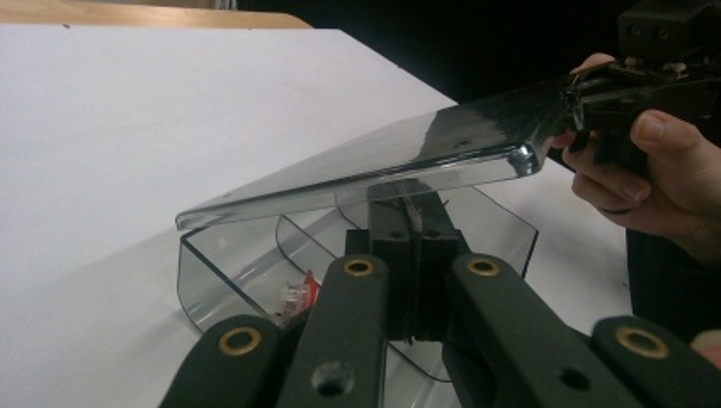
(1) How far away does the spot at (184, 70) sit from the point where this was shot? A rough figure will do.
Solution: 32 centimeters
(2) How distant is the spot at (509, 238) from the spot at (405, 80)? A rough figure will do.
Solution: 35 centimeters
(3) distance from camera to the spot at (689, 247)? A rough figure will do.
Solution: 29 centimeters
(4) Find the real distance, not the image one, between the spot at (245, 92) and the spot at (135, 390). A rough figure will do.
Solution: 26 centimeters
